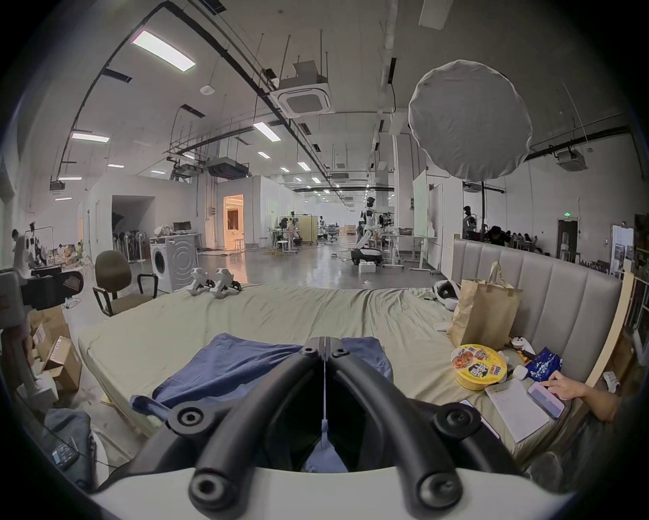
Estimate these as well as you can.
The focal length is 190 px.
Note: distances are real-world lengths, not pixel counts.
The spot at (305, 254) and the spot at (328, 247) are 1.36 meters apart.
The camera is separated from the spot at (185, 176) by 5.83 meters.
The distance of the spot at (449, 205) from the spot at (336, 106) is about 5.14 meters.
